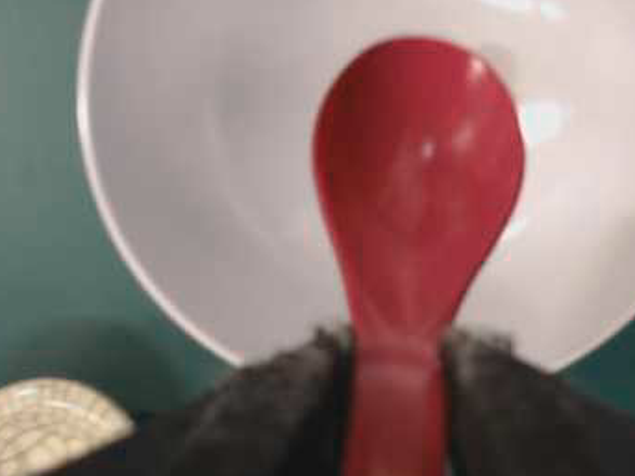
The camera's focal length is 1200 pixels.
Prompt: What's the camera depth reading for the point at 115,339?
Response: 35.5 cm.

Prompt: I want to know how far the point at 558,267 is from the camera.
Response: 30.7 cm.

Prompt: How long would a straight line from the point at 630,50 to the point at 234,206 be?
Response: 11.2 cm.

